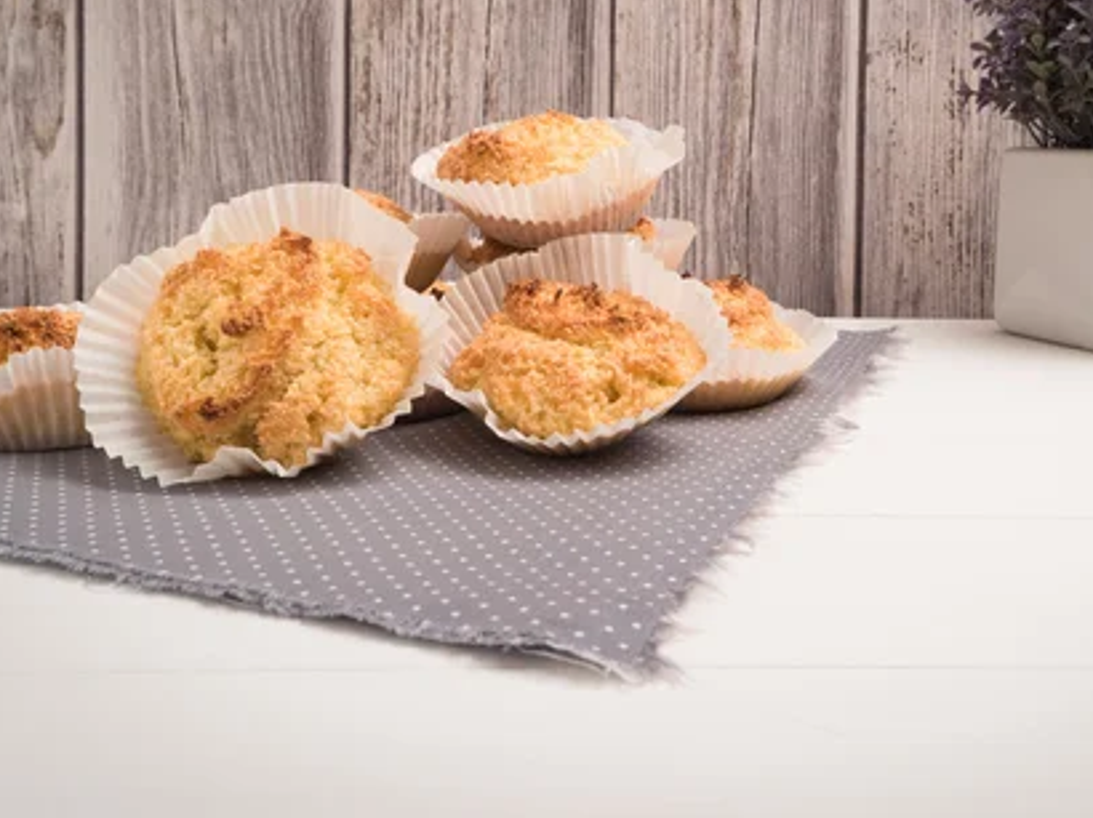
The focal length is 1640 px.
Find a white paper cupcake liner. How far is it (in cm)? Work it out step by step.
Position in the image: (219, 230)
Edge pixels: (86, 411), (411, 230)
Span in pixels = √((411 - 86)² + (411 - 230)²) = 372 px
Actual span ≈ 8.1 cm
Distance = focal length · actual span / span in pixels = 1640 · 8.1 / 372 = 35.7 cm
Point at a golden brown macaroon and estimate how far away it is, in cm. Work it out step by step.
Position in the image: (273, 347)
Edge pixels: (137, 371), (417, 323)
Span in pixels = √((417 - 137)² + (371 - 323)²) = 284 px
Actual span ≈ 6.0 cm
Distance = focal length · actual span / span in pixels = 1640 · 6.0 / 284 = 34.6 cm
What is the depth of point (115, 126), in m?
0.552
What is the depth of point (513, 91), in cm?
55.8
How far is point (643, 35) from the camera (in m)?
0.559
